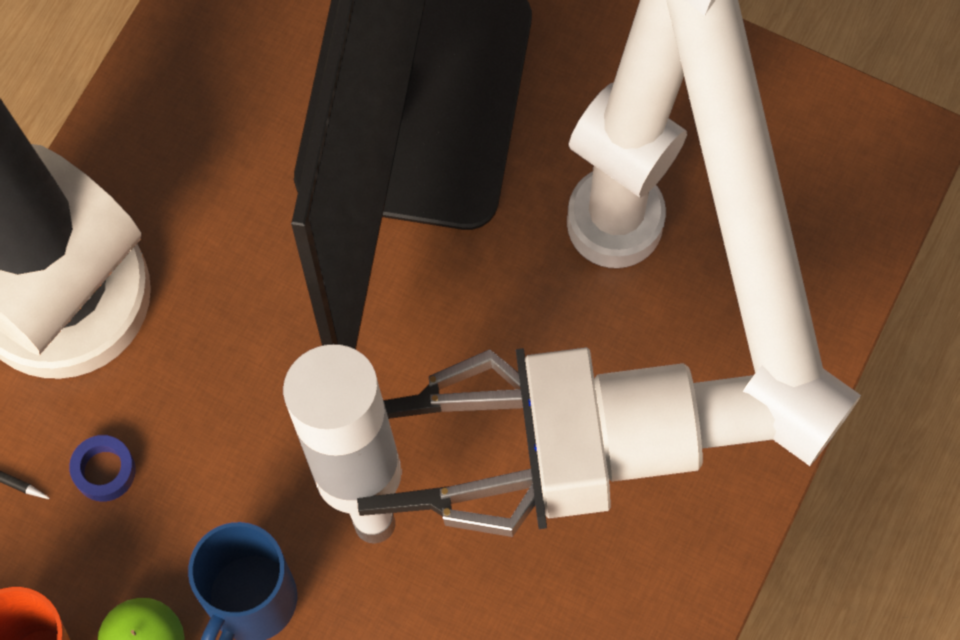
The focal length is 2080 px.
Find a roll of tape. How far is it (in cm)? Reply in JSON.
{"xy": [96, 448], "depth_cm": 162.6}
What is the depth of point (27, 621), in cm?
156.4
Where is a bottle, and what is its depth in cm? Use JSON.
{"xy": [344, 432], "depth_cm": 131.8}
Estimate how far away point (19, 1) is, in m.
2.631
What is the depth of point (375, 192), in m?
1.529
